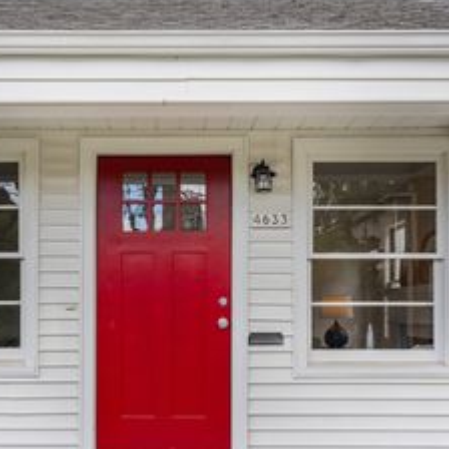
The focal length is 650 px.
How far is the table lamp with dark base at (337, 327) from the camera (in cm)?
415.2
